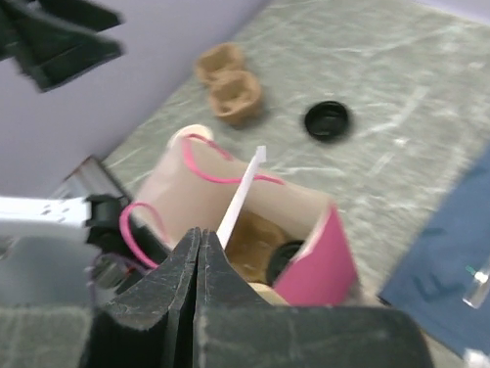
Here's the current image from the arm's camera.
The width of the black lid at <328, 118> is 3.3 in.
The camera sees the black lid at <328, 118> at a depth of 28.8 in.
